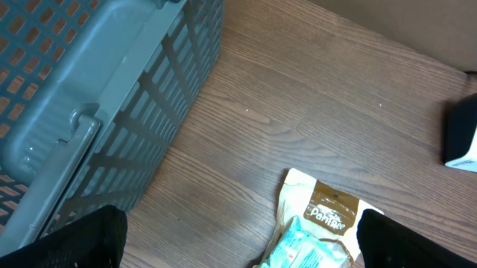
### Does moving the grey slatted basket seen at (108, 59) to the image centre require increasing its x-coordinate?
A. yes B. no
A.

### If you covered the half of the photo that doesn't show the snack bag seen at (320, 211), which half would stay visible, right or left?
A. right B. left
A.

